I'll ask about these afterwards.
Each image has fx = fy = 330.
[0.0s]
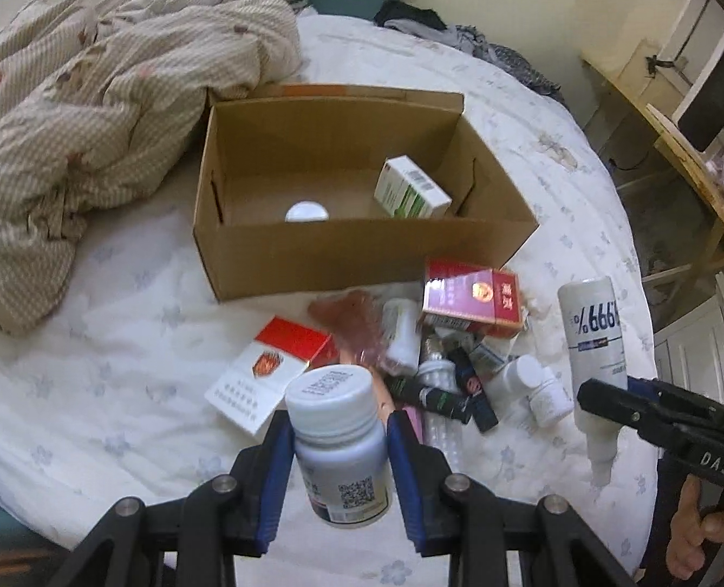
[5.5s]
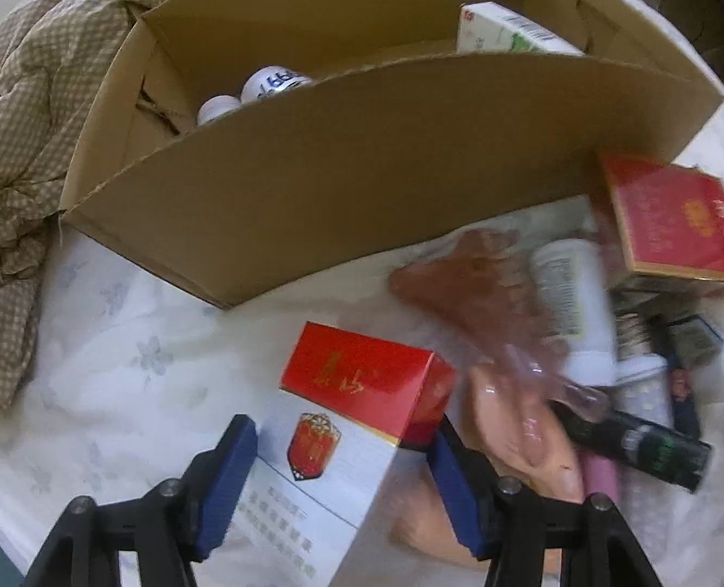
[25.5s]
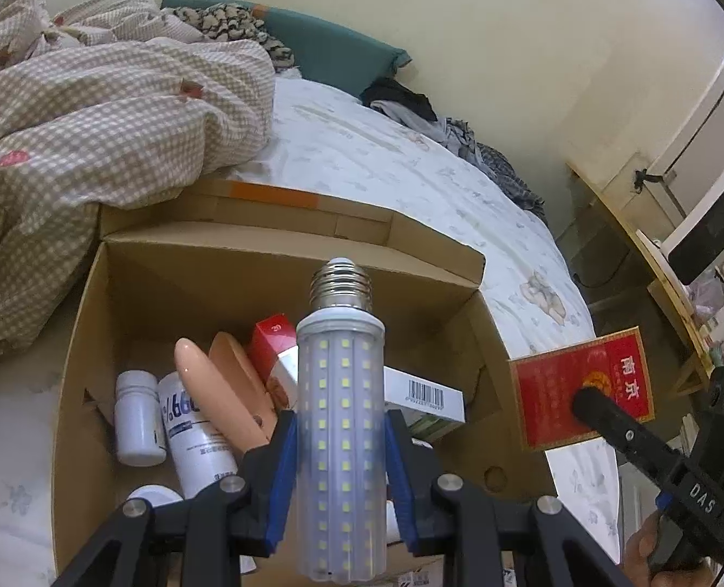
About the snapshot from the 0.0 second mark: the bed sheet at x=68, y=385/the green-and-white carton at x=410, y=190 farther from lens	the green-and-white carton
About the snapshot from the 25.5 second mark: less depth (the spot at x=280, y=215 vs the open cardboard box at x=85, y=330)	the open cardboard box at x=85, y=330
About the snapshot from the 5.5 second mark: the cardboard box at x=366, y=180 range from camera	96 millimetres
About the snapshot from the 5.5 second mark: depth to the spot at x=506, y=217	146 millimetres
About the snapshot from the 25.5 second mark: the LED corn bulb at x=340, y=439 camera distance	97 millimetres
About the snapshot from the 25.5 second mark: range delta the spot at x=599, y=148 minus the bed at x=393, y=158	178 millimetres
